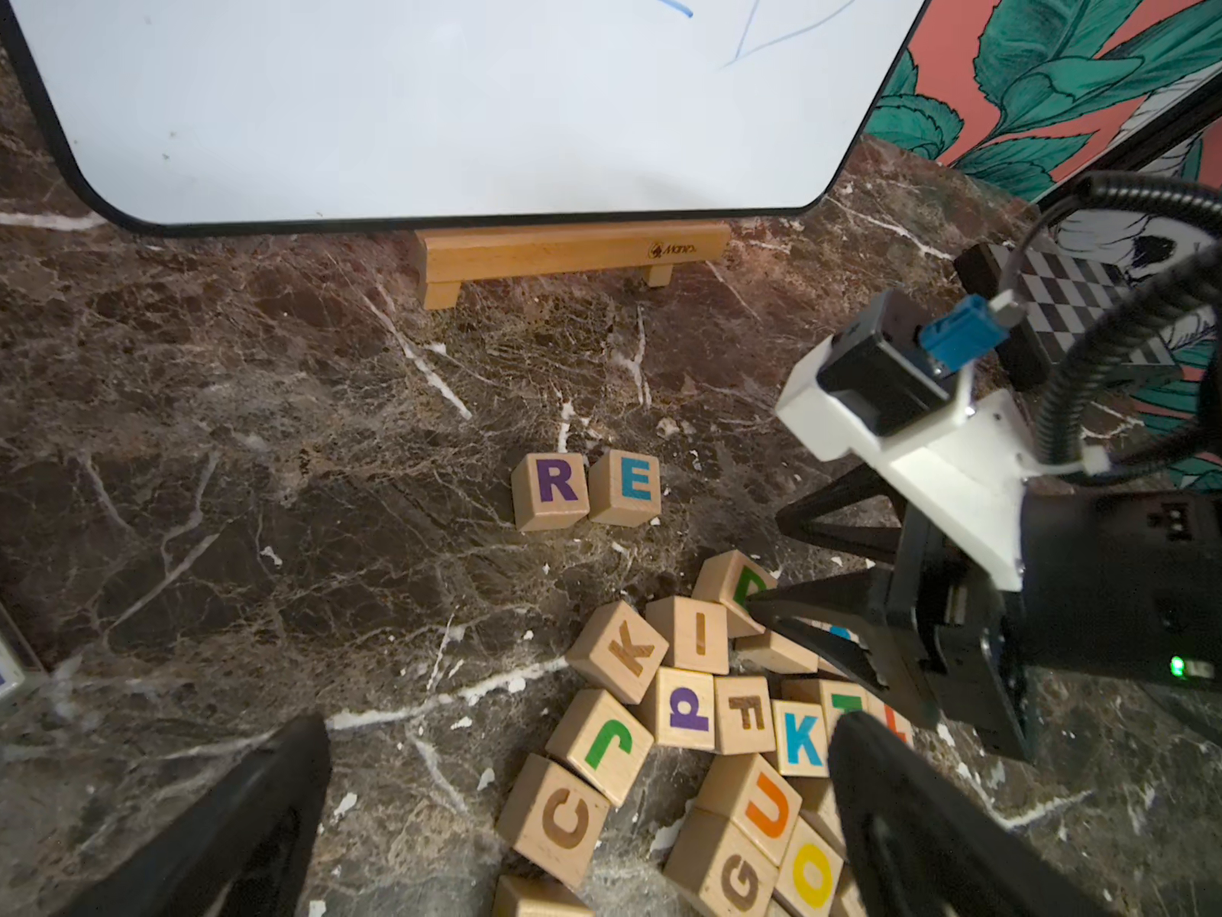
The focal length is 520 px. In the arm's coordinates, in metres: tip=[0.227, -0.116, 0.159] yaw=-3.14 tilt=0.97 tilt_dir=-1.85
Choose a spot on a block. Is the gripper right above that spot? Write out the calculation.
Block: pixel (601, 740)
Where the gripper would land: (442, 720)
Error right in the picture: about 0.060 m
Error up in the picture: about -0.006 m
Picture right, in the arm's axes = (cos(yaw), sin(yaw)) = (cos(-3.14), sin(-3.14)) = (-1.000, -0.002)
Picture up, in the arm's axes = (-sin(yaw), cos(yaw)) = (0.002, -1.000)
Move = error right * picture right + error up * picture up = 0.060 * (-1.000, -0.002) + (-0.006) * (0.002, -1.000) = (-0.060, 0.006) m
Target = tip + move = (0.227, -0.116) + (-0.060, 0.006) = (0.167, -0.110) m
Distance to move = sqrt((-0.060)^2 + 0.006^2) = 0.060 m
Lined up (within 0.02 m)? 0.060 >= 0.02, so no
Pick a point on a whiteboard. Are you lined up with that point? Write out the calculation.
Whiteboard: pixel (229, 116)
Where the gripper would land: (442, 720)
Error right in the picture: about -0.110 m
Error up in the picture: about 0.184 m
Picture right, in the arm's axes = (cos(yaw), sin(yaw)) = (cos(-3.14), sin(-3.14)) = (-1.000, -0.002)
Picture up, in the arm's axes = (-sin(yaw), cos(yaw)) = (0.002, -1.000)
Move = error right * picture right + error up * picture up = -0.110 * (-1.000, -0.002) + 0.184 * (0.002, -1.000) = (0.110, -0.184) m
Target = tip + move = (0.227, -0.116) + (0.110, -0.184) = (0.337, -0.300) m
Distance to move = sqrt(0.110^2 + (-0.184)^2) = 0.214 m
Lined up (within 0.02 m)? 0.214 >= 0.02, so no
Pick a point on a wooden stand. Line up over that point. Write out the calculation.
Wooden stand: pixel (458, 256)
Where the gripper would land: (442, 720)
Error right in the picture: about -0.022 m (measured in the arm's xy plane; from this camera angle, the point appears right of the landing spot)
Error up in the picture: about 0.182 m
Picture right, in the arm's axes = (cos(yaw), sin(yaw)) = (cos(-3.14), sin(-3.14)) = (-1.000, -0.002)
Picture up, in the arm's axes = (-sin(yaw), cos(yaw)) = (0.002, -1.000)
Move = error right * picture right + error up * picture up = -0.022 * (-1.000, -0.002) + 0.182 * (0.002, -1.000) = (0.022, -0.182) m
Target = tip + move = (0.227, -0.116) + (0.022, -0.182) = (0.249, -0.298) m
Distance to move = sqrt(0.022^2 + (-0.182)^2) = 0.183 m
Lined up before moving (within 0.02 m)? 0.183 >= 0.02, so no
